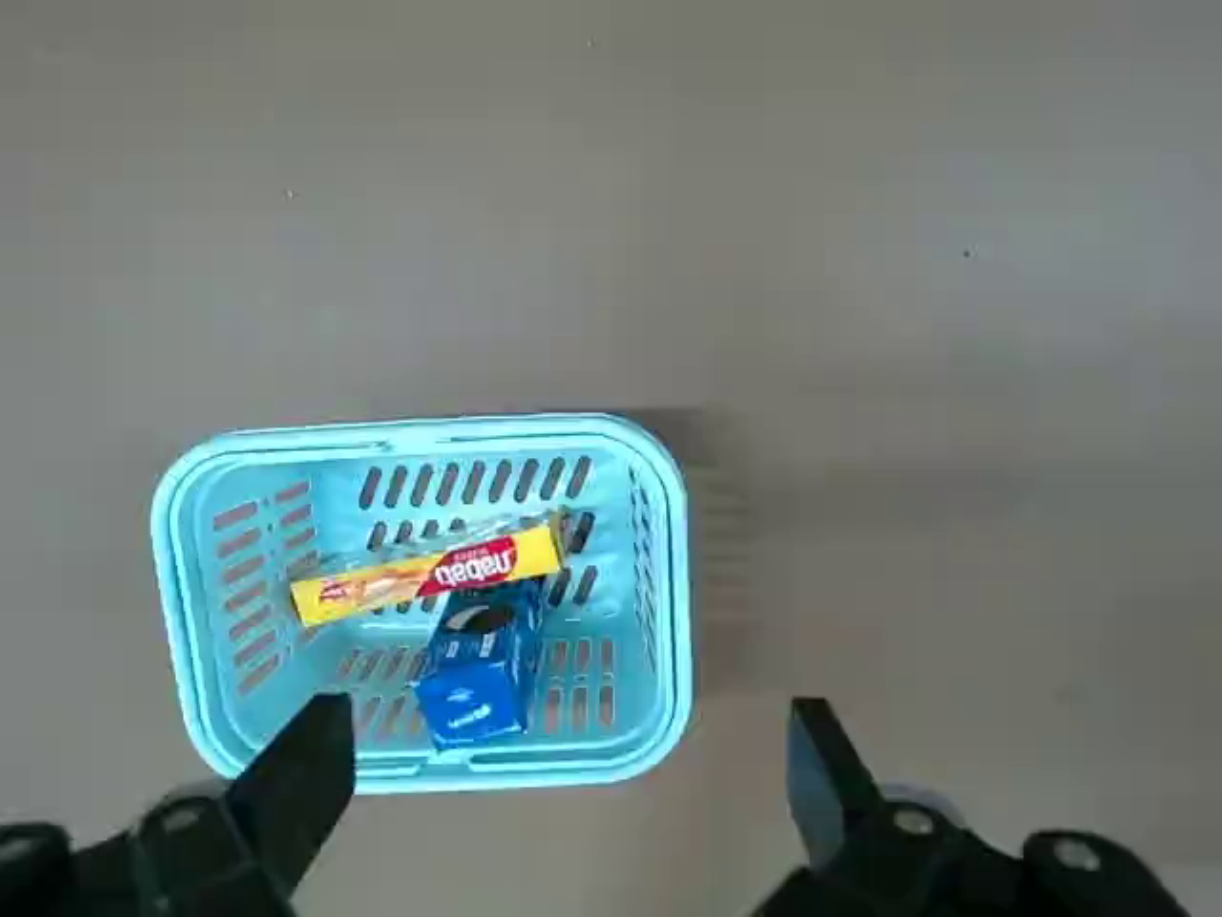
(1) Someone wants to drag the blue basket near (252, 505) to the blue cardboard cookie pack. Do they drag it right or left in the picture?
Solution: right
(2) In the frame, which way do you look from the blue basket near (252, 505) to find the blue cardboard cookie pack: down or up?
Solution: down
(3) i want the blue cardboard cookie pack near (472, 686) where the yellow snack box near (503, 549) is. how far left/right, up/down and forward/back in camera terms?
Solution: 1.0 centimeters to the right; 8.0 centimeters up; 6.6 centimeters forward
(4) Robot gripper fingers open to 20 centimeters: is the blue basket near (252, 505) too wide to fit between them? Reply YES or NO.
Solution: YES
